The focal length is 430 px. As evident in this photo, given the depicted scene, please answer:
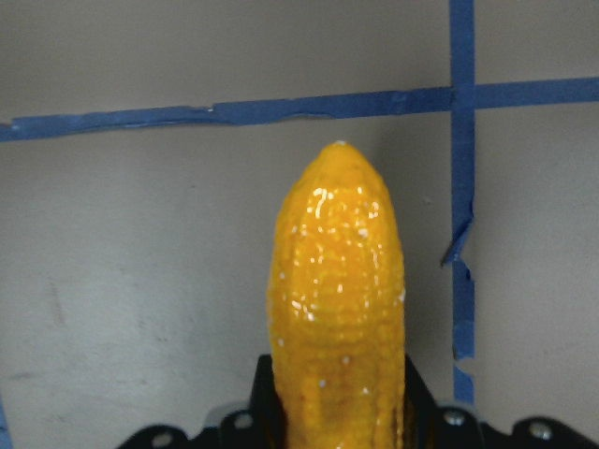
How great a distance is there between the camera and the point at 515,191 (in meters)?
0.19

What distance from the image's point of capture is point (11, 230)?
198 mm

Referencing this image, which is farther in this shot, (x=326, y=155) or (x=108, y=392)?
(x=108, y=392)

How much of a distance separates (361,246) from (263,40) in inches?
4.04

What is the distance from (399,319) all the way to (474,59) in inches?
4.49

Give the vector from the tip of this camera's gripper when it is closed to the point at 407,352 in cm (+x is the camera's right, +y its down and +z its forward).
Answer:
(3.8, 0.2, 4.5)

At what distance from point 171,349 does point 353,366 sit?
11.8 centimetres

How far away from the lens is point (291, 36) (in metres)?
0.18

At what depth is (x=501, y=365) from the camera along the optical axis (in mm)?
205

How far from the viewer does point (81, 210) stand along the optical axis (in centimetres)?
19.5

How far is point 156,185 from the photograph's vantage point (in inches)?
7.55

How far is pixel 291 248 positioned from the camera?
4.88 inches

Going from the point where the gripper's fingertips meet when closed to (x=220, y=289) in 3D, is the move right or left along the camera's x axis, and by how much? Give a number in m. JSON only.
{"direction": "left", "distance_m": 0.050}

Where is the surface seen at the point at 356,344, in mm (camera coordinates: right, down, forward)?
(14, 35, 122)

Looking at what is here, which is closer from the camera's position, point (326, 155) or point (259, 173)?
point (326, 155)

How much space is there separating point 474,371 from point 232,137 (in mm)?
157

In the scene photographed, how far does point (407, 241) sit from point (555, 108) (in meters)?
0.08

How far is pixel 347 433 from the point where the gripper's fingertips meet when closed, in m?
0.04

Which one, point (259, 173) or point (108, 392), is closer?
point (259, 173)

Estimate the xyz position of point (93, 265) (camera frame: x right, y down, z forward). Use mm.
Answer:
(-98, 20, 200)

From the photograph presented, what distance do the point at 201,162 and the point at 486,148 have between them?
0.12 metres

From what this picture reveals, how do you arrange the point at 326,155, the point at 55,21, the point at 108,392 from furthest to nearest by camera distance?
1. the point at 108,392
2. the point at 55,21
3. the point at 326,155

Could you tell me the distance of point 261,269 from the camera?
0.20 meters

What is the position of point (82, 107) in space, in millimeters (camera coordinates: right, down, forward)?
(-95, -49, 185)

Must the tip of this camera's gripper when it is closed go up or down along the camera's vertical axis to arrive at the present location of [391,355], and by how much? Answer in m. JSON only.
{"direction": "up", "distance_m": 0.020}

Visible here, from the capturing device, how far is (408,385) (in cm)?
13.3

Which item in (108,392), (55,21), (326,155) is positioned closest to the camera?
(326,155)
